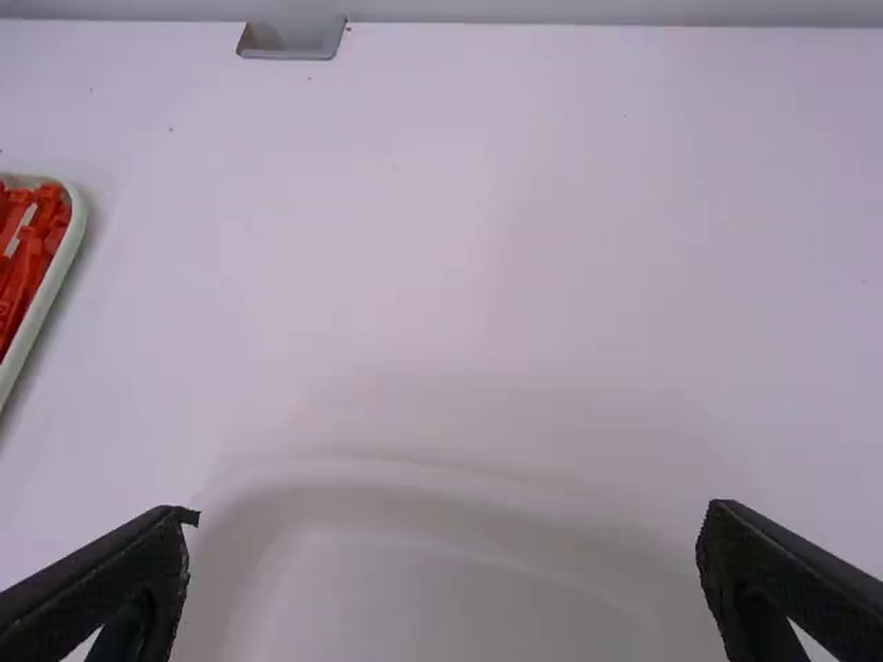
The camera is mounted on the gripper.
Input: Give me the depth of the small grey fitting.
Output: 34.0 cm.
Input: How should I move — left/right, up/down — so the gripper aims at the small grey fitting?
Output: Left: 9.9 cm and up: 9.5 cm.
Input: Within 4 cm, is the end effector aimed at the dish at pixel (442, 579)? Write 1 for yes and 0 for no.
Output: 0
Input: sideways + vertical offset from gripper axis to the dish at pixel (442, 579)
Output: Left: 0.1 cm and down: 9.5 cm.
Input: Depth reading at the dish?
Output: 19.9 cm.
